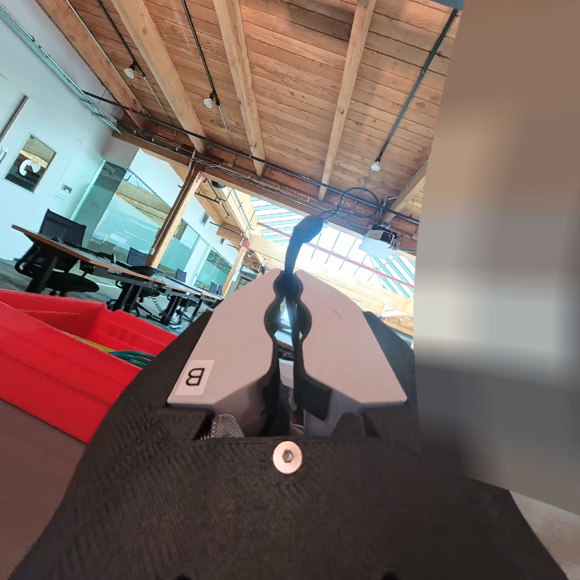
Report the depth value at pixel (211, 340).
8 cm

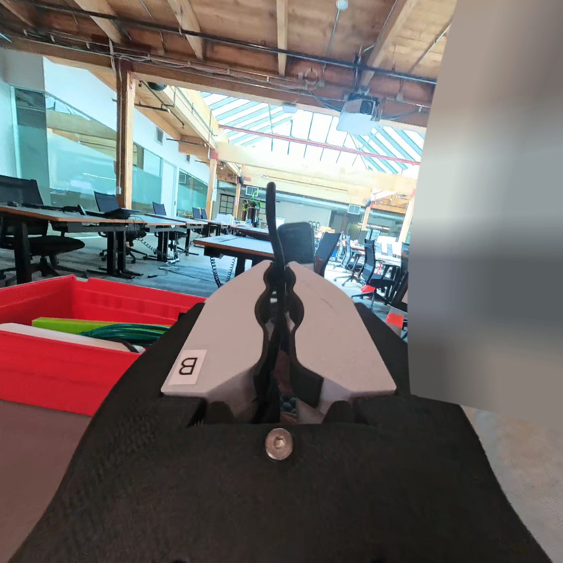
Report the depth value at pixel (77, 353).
25 cm

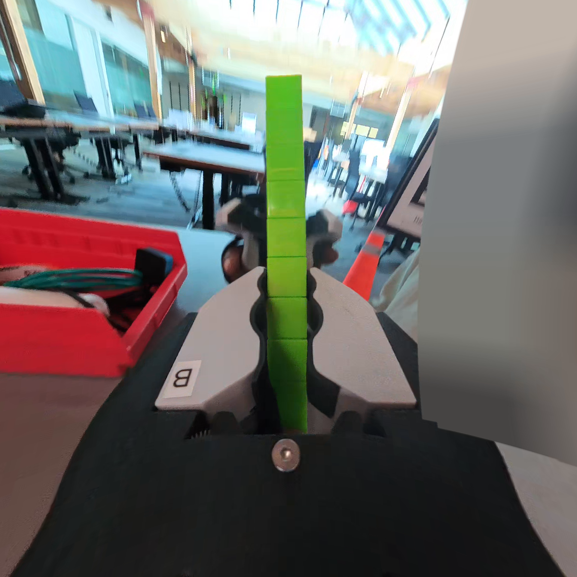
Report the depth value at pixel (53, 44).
406 cm

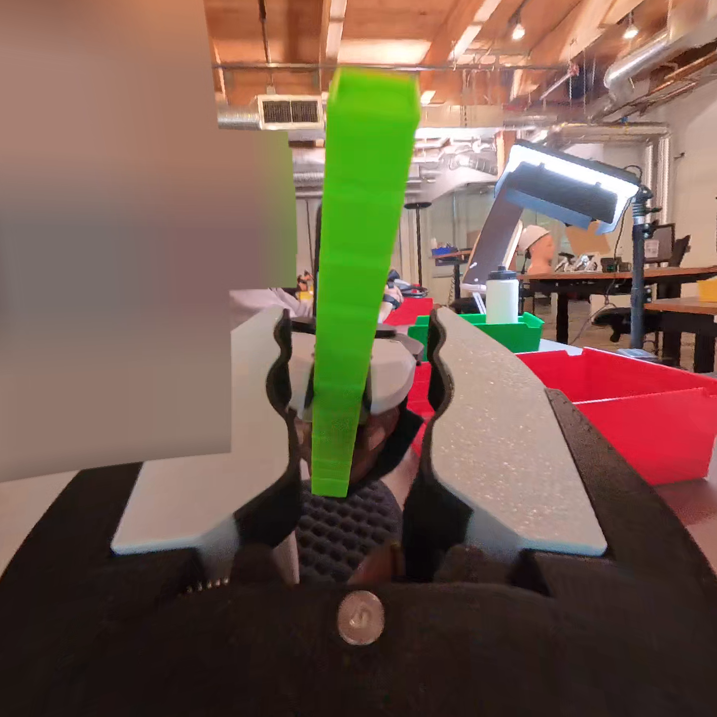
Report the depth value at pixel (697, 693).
5 cm

